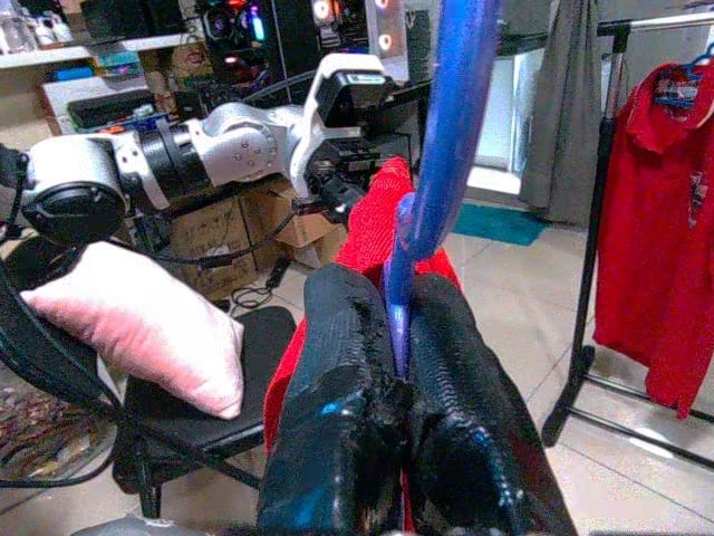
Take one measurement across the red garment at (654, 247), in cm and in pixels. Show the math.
Actual size ≈ 65.8 cm
Edges: (654, 72), (654, 399)
Size in pixels = 399 − 72 = 327 px
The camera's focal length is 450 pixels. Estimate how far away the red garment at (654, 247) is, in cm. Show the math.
Depth = focal length × actual size / size in pixels = 450 × 65.8 / 327 = 90.6 cm
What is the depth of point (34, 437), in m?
1.192
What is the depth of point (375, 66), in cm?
35.6
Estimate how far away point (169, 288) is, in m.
0.838
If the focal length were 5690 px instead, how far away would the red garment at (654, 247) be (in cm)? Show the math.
Depth = focal length × actual size / size in pixels = 5690 × 65.8 / 327 = 1145.0 cm
